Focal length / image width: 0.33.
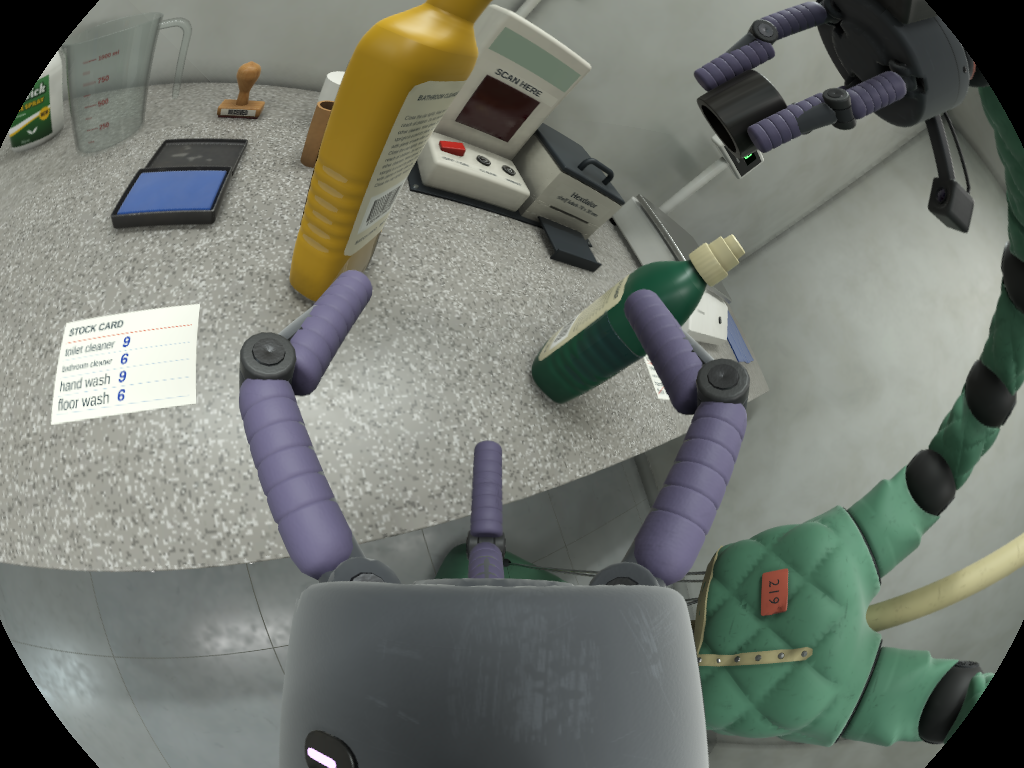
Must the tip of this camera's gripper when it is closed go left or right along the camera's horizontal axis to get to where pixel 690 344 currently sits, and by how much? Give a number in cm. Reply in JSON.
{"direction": "right", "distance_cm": 5.6}

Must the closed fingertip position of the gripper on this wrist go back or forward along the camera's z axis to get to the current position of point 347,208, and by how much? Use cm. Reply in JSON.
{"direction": "forward", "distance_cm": 3.1}

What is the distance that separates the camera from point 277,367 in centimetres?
6.1

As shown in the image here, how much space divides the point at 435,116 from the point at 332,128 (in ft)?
0.19

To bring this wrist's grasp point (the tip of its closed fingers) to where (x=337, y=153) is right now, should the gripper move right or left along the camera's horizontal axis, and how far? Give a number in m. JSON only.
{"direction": "left", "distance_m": 0.083}

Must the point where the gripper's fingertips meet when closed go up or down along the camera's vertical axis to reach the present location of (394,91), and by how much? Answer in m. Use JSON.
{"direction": "up", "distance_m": 0.118}

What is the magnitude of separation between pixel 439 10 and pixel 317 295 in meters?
0.20

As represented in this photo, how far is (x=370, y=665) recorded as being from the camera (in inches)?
1.06

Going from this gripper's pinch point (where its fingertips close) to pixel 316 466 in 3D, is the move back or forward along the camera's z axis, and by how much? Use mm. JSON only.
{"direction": "back", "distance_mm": 72}

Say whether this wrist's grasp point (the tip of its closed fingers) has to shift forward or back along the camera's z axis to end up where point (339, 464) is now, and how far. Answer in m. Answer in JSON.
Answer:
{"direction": "forward", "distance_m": 0.062}

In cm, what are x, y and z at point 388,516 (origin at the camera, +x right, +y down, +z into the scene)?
(-7.9, 8.4, 19.5)

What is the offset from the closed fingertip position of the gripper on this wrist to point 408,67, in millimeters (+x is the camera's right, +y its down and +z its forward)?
(-37, -124, -35)

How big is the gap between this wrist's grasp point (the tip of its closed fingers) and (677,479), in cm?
8.4

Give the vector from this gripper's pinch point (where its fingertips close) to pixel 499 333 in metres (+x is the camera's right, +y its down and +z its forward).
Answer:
(-0.005, -0.038, 0.197)

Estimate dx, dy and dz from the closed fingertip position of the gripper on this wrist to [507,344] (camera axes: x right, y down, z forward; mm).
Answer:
(2, -27, 196)

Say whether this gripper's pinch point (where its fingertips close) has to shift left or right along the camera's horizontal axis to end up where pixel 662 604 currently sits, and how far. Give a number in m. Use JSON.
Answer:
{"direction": "right", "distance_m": 0.028}

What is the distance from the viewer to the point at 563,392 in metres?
0.30

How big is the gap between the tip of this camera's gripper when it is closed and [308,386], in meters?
0.07

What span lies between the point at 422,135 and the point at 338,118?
5.3cm

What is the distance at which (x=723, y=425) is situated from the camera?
0.210ft
